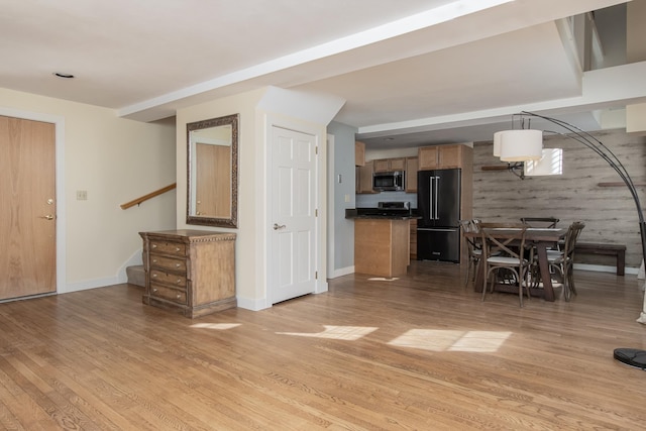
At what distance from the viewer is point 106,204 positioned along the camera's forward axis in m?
5.39

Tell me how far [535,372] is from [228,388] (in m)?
1.93

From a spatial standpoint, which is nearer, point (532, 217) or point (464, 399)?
point (464, 399)

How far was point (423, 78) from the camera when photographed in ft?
13.2

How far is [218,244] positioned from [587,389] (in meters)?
3.23

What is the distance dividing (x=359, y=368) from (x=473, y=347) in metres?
0.99

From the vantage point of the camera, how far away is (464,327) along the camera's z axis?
3.59m

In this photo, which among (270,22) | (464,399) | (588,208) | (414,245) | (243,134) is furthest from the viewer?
(414,245)

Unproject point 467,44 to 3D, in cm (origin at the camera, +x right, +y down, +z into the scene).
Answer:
(113, -133, 319)

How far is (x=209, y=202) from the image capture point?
4664 mm

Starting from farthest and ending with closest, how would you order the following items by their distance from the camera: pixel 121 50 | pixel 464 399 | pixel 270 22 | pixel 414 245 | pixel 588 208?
1. pixel 414 245
2. pixel 588 208
3. pixel 121 50
4. pixel 270 22
5. pixel 464 399

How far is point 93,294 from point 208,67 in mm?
3064

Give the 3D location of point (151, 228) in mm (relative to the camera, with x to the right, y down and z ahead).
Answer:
(-2480, 190, 5945)

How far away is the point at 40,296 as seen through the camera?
4734 millimetres

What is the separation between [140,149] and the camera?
18.9ft

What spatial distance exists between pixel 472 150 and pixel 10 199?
7273mm

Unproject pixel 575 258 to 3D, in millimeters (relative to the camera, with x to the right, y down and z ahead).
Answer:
(4273, 733, 6930)

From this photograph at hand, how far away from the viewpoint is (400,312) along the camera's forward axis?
4.08m

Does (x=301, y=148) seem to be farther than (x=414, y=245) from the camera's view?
No

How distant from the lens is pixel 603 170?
22.0 ft

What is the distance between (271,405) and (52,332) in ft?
7.57

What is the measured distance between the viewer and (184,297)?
3973mm

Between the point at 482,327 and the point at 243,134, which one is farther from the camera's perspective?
the point at 243,134
